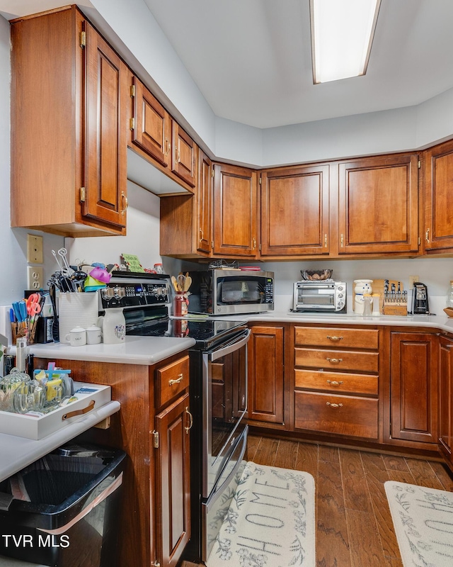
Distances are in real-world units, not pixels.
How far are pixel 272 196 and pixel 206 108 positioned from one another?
0.88 m

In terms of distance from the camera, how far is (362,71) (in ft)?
5.89

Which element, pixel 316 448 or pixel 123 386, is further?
pixel 316 448

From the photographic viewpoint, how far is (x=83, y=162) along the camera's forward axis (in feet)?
3.89

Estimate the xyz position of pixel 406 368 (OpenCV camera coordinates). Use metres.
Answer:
(1.21, 0.58, 2.13)

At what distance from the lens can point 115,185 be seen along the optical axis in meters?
1.38

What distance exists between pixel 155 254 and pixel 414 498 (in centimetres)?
218

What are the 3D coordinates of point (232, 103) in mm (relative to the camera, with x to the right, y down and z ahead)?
(44, -1305, 2285)

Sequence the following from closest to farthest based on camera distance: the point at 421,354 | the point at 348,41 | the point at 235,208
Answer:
the point at 348,41 → the point at 421,354 → the point at 235,208

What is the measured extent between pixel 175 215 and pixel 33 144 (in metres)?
1.21

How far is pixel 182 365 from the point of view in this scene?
1.25 meters

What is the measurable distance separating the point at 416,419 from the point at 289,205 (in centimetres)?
183

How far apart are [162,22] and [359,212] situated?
1.83 meters

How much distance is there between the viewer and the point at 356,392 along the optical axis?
2209mm

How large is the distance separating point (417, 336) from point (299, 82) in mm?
1833

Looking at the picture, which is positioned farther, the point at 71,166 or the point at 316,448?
the point at 316,448

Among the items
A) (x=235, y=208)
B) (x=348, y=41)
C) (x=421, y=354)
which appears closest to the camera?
(x=348, y=41)

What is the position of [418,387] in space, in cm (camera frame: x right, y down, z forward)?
(128, 69, 210)

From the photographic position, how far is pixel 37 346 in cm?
120

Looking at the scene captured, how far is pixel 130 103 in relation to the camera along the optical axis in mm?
1469

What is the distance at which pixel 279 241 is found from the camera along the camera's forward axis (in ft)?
8.91

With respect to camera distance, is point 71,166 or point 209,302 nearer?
point 71,166

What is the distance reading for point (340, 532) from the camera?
1.48 metres
